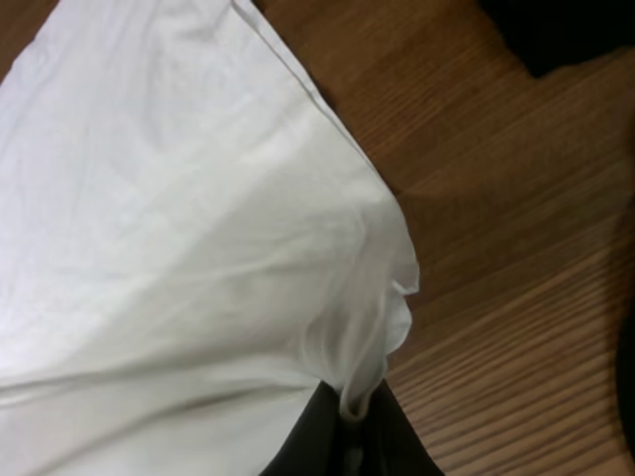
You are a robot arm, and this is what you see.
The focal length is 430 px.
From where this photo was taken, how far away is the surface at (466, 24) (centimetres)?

About 25.3 cm

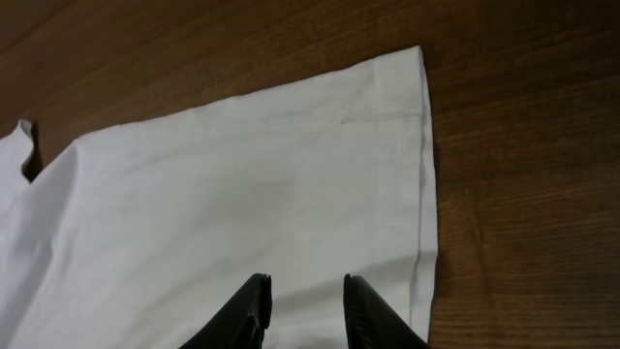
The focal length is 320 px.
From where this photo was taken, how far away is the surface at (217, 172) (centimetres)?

About 23.9 cm

